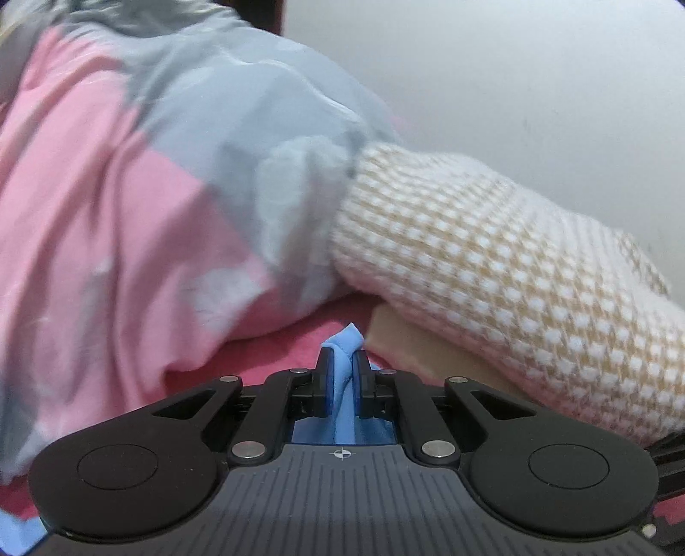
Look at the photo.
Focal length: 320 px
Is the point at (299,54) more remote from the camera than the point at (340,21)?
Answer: No.
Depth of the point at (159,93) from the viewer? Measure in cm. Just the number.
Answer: 21.5
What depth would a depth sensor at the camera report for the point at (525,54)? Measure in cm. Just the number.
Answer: 72.1
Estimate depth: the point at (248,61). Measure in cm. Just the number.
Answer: 28.1
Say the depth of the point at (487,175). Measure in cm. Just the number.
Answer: 26.1
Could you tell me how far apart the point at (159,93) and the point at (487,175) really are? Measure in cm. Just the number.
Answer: 30.8
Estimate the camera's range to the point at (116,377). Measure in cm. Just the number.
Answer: 14.4
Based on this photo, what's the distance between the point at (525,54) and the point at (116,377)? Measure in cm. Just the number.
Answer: 121.8
